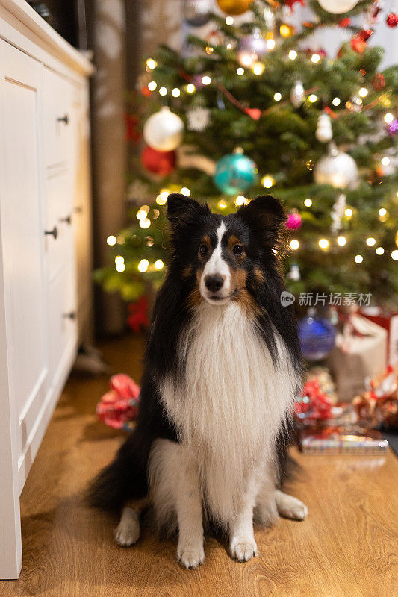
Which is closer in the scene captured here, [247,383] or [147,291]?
[247,383]

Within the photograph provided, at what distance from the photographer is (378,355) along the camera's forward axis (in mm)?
2521

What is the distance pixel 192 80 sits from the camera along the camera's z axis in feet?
7.94

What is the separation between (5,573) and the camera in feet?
4.78

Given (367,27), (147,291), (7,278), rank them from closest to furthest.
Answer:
(7,278) → (367,27) → (147,291)

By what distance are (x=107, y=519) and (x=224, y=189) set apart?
1.33 meters

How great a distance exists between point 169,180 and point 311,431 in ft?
4.48

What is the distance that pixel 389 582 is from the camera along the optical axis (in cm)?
149

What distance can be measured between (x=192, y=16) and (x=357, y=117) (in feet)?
3.79

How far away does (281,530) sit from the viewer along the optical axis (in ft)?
5.59

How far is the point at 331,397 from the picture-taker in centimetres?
251

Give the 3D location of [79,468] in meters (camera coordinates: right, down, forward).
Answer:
(-0.44, 0.62, 2.05)

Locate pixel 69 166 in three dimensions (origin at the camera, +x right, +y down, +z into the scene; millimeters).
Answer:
(-580, -595, 2510)

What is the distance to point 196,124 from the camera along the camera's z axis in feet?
7.74

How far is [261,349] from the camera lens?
1.42 meters

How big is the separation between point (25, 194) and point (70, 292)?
0.97 metres

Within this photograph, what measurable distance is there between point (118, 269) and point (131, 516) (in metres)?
1.16

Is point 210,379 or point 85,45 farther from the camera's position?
point 85,45

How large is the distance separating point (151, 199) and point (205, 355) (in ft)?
6.58

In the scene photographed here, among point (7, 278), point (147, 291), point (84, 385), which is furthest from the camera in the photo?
point (147, 291)

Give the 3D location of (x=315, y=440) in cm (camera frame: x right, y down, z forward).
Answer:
(46, 56, 220)

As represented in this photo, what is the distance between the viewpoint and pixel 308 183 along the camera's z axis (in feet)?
8.18

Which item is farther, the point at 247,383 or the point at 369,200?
the point at 369,200
